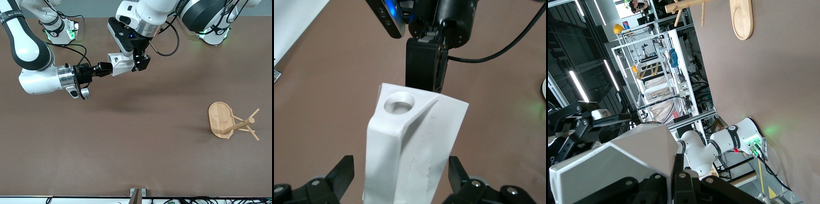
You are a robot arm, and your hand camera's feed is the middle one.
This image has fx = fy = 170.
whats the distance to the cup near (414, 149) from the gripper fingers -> 0.030 metres
